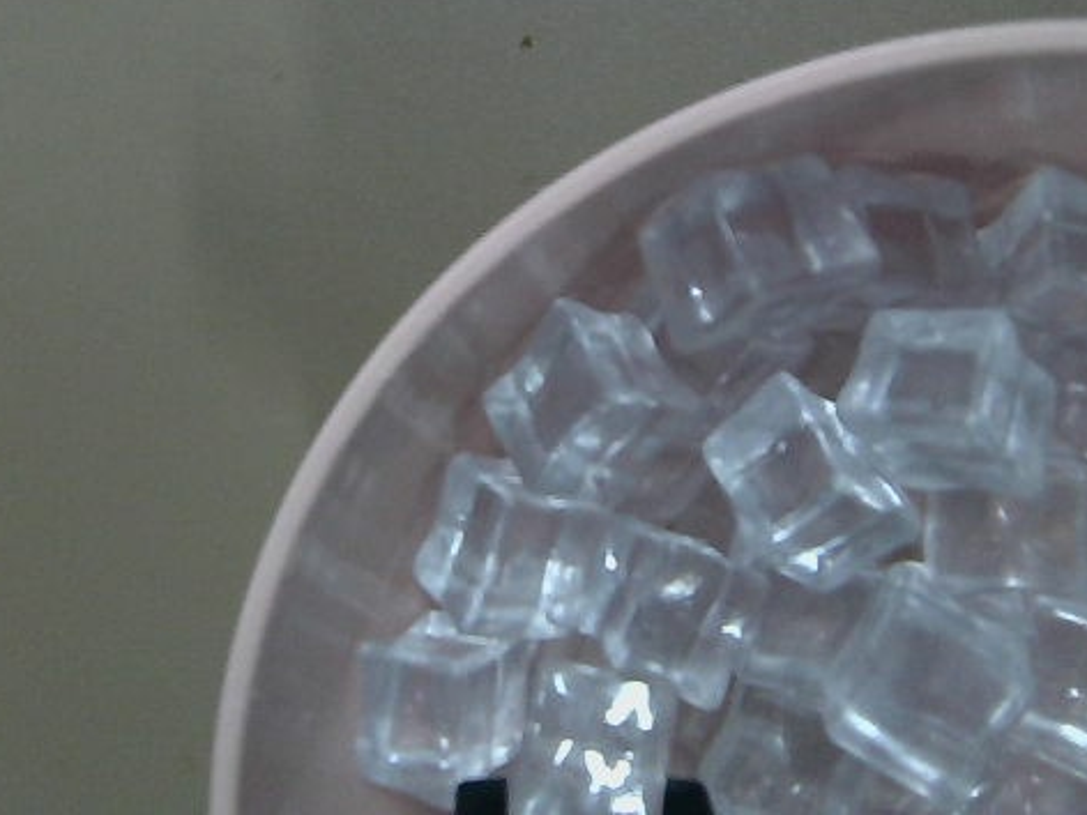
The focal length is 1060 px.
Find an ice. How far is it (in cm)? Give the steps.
Position in the image: (943, 394)
Edges: (841, 393), (1053, 404)
Apparent size = √((1053 - 841)² + (404 - 393)²) = 212 px
Real size ≈ 3.1 cm
Depth = focal length × real size / apparent size = 1060 × 3.1 / 212 = 15.5 cm
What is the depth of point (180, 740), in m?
0.243
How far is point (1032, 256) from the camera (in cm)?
15.7
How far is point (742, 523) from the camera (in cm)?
17.1
